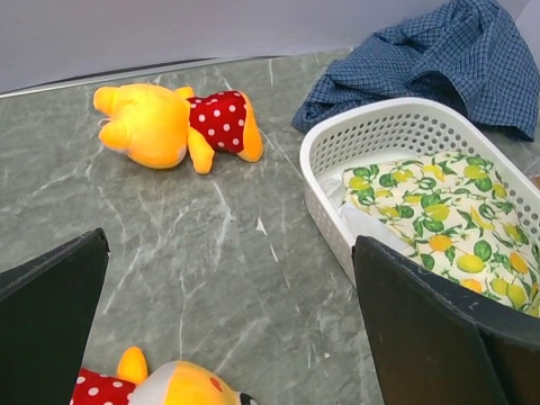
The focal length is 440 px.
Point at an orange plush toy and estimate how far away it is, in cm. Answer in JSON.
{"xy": [156, 124], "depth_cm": 49.7}
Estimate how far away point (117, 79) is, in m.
0.641
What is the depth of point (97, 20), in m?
0.577
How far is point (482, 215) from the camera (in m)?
0.468
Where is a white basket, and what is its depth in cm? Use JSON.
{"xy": [389, 129], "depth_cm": 57.0}
